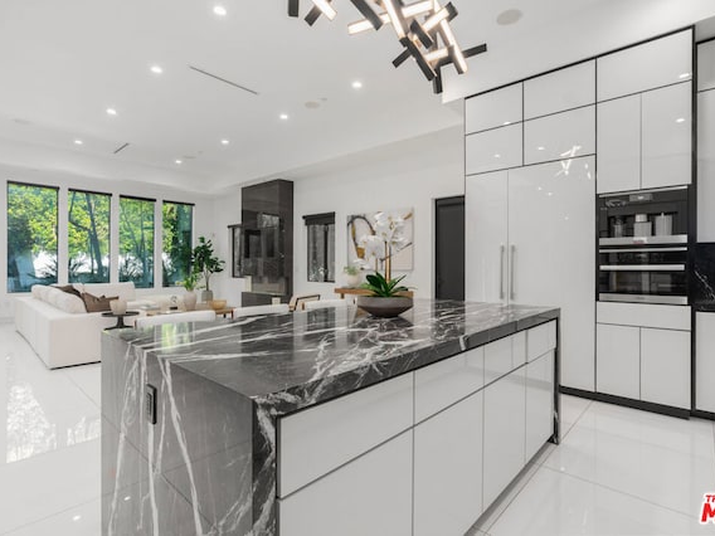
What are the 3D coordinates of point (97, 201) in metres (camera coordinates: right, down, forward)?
(-5.99, -1.52, 8.77)

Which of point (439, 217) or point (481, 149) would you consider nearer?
point (481, 149)

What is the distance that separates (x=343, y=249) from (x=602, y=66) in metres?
4.63

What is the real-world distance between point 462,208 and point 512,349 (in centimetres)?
395

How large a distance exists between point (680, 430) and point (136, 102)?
693cm

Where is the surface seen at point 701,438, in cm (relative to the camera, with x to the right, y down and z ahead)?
(239, 118, 264)

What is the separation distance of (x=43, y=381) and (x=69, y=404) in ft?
3.08

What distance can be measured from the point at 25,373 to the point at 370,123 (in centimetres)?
534

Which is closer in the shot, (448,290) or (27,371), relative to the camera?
(27,371)

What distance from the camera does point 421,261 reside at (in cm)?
593

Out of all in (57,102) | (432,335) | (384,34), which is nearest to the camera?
(432,335)

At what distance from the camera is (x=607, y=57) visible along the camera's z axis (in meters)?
3.27

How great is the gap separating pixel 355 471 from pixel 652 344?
3.17 meters

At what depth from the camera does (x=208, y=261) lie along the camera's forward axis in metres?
9.82

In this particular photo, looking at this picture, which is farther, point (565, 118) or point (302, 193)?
point (302, 193)

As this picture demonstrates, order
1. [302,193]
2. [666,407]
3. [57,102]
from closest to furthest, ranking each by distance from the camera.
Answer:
[666,407] < [57,102] < [302,193]

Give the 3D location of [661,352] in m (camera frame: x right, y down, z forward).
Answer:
(2.43, 0.68, 3.05)

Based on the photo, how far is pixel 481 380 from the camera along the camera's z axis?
1.62m

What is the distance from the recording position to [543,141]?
361 cm

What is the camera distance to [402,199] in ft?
20.3

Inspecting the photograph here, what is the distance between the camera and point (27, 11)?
11.3 feet

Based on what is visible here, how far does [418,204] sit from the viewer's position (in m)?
5.98

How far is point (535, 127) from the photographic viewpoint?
144 inches
